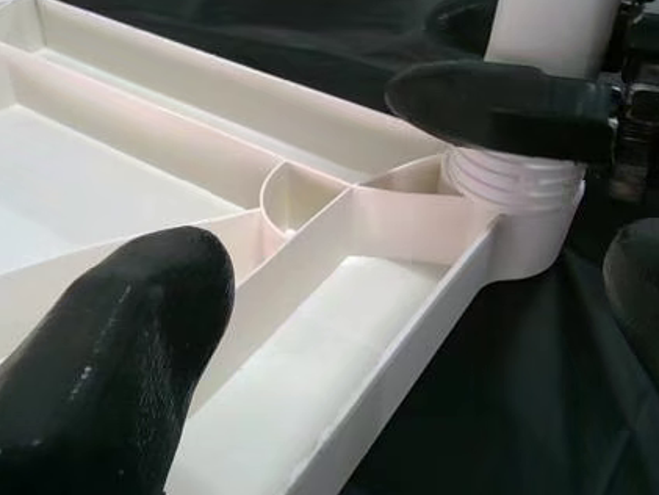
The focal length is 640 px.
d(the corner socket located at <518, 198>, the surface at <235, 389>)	110 millimetres
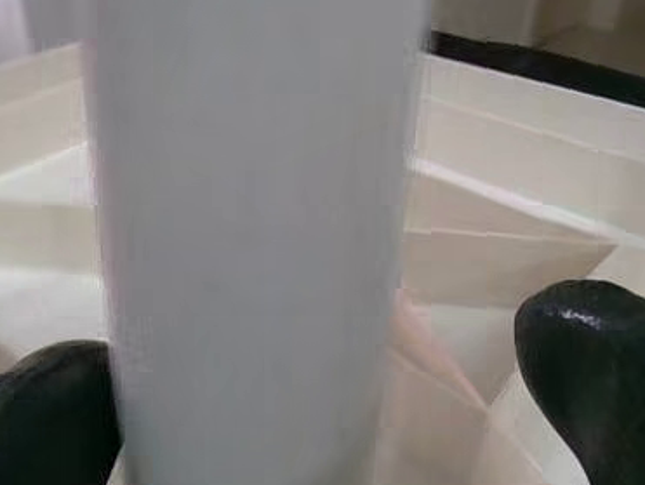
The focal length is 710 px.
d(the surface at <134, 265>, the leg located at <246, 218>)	15 millimetres
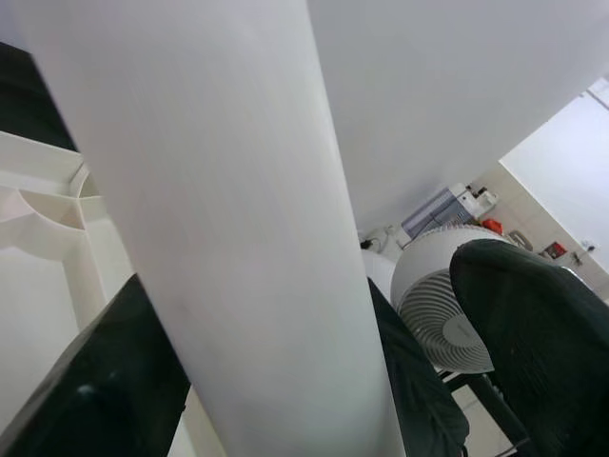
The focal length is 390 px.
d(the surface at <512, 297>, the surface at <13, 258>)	304 millimetres
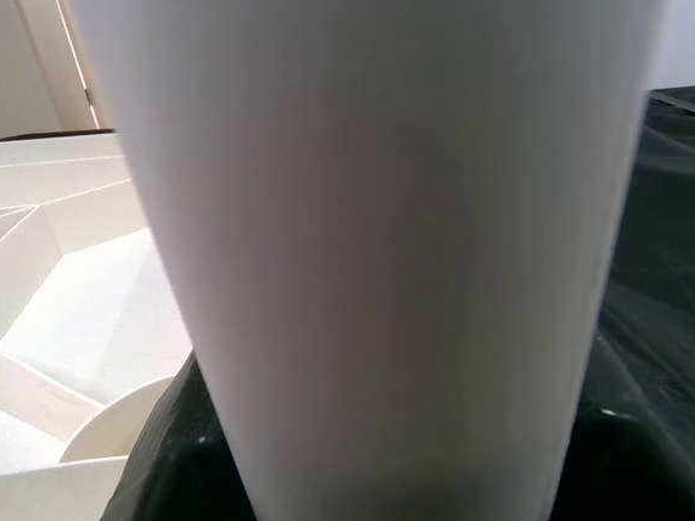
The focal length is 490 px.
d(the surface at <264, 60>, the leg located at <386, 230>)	19 millimetres
